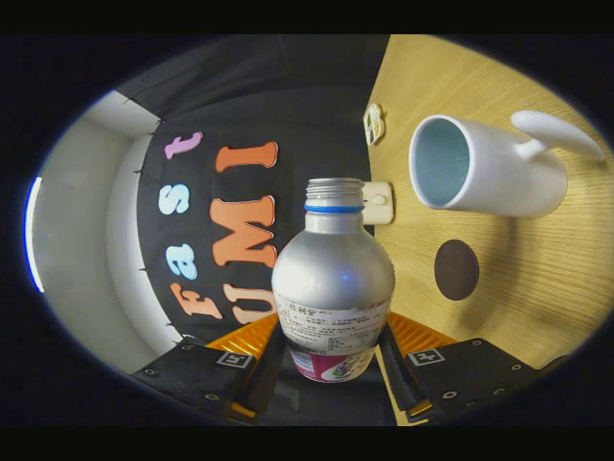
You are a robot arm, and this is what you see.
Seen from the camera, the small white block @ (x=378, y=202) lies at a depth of 425 mm.
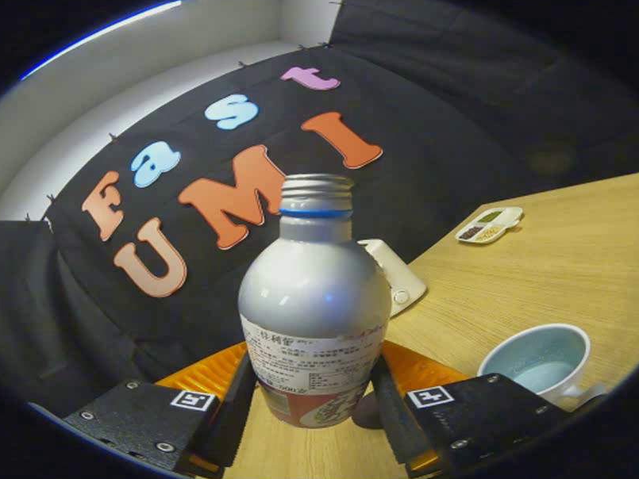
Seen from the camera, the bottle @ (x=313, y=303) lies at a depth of 84 mm.
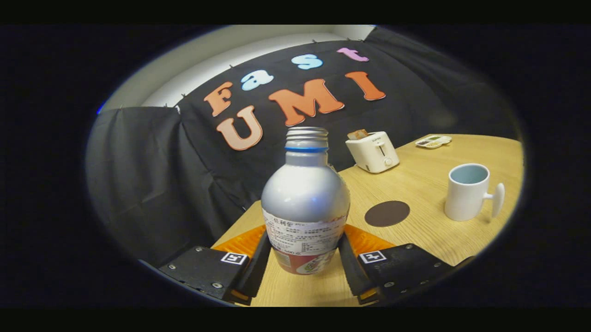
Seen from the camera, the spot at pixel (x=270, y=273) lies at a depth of 212 mm.
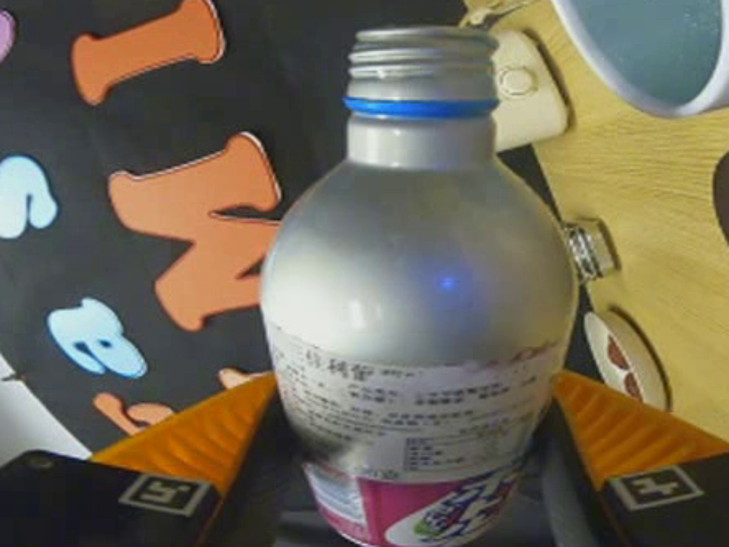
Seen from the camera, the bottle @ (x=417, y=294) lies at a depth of 88 mm.
